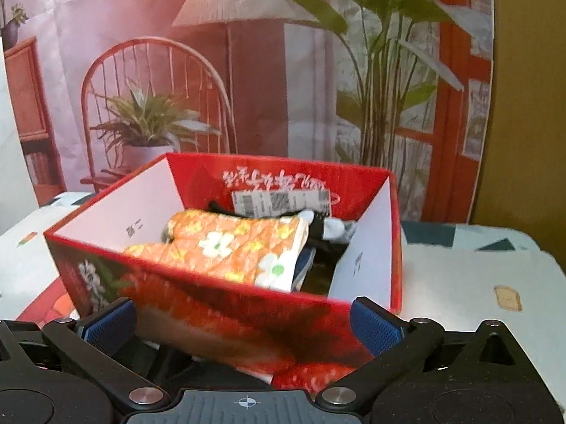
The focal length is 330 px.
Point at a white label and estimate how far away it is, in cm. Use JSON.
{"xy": [259, 203], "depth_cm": 43.7}
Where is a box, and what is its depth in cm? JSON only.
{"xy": [289, 338], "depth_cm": 21.0}
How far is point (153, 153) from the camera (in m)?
0.757
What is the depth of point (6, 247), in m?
0.507
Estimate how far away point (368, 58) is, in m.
0.508
